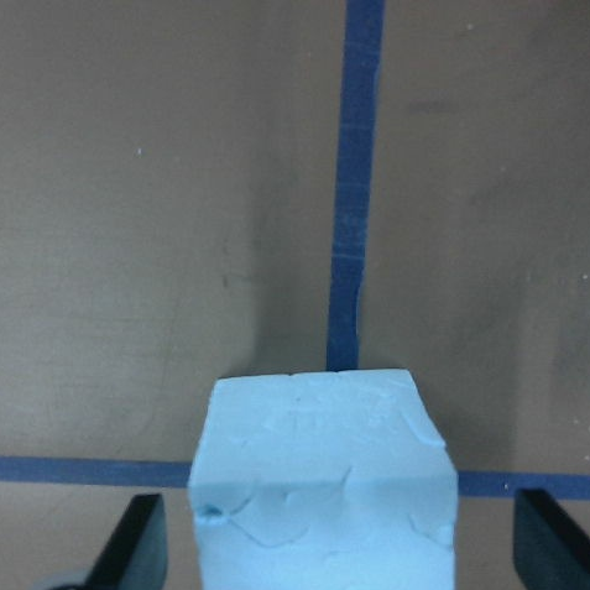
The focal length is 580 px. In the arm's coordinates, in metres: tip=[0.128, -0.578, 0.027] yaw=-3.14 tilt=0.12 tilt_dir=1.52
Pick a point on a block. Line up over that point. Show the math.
Block: pixel (324, 483)
Where the gripper would land: (335, 503)
Offset right in the image ~ -0.004 m
Offset up in the image ~ 0.024 m
Image right, in the arm's axes = (cos(yaw), sin(yaw)) = (cos(-3.14), sin(-3.14)) = (-1.000, -0.002)
Image up, in the arm's axes = (-sin(yaw), cos(yaw)) = (0.002, -1.000)
Move = offset right * image right + offset up * image up = -0.004 * (-1.000, -0.002) + 0.024 * (0.002, -1.000) = (0.004, -0.024) m
New position = tip + move = (0.128, -0.578) + (0.004, -0.024) = (0.132, -0.602) m
Length of the move = sqrt(0.004**2 + (-0.024)**2) = 0.024 m
Lined up before moving (within 0.02 m)? 0.024 >= 0.02, so no
